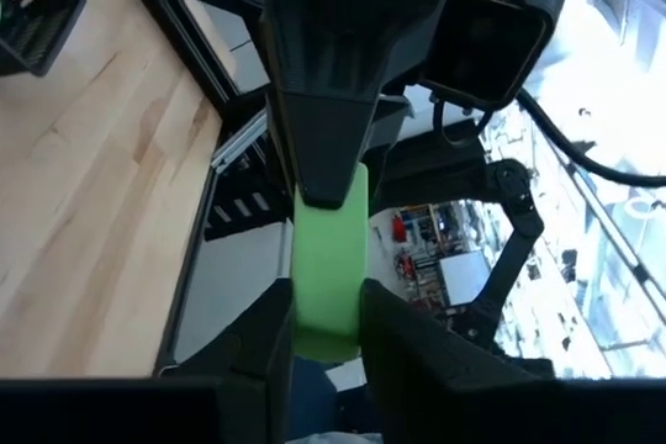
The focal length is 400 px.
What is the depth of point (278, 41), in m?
0.125
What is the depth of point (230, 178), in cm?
69.6
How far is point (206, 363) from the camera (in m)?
0.063
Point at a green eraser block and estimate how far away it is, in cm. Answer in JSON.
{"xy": [329, 232], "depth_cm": 11.2}
